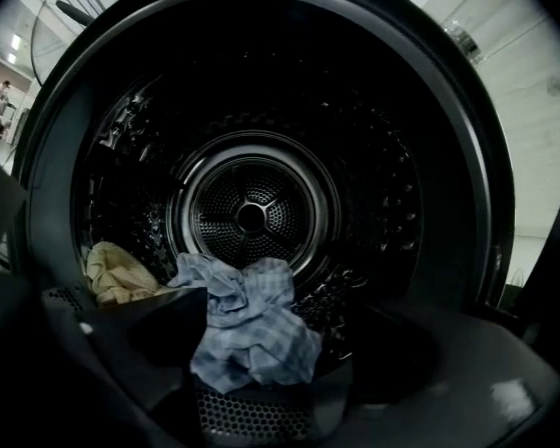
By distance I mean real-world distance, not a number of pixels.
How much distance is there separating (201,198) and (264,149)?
0.914 feet

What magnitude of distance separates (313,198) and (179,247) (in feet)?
1.60

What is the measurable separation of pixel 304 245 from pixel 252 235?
0.18 meters

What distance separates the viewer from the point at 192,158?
44.6 centimetres

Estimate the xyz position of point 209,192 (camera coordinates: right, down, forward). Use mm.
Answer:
(-244, -109, 489)

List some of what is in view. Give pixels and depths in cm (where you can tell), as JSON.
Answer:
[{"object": "blue checked cloth", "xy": [253, 329]}, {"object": "pale yellow cloth", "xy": [118, 272]}, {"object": "drum", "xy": [253, 215], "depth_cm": 51.5}]

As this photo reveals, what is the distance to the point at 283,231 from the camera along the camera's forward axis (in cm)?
52.6

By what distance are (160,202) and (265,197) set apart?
35.7 centimetres

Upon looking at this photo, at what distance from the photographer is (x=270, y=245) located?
52.4 cm

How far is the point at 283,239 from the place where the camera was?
0.53 meters

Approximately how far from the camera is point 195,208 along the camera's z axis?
48.5 centimetres

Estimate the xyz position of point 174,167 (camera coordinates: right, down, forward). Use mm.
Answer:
(-350, -188, 421)

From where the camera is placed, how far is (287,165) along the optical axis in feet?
1.66

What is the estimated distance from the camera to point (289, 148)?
0.48m

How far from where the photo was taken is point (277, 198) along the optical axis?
20.39 inches
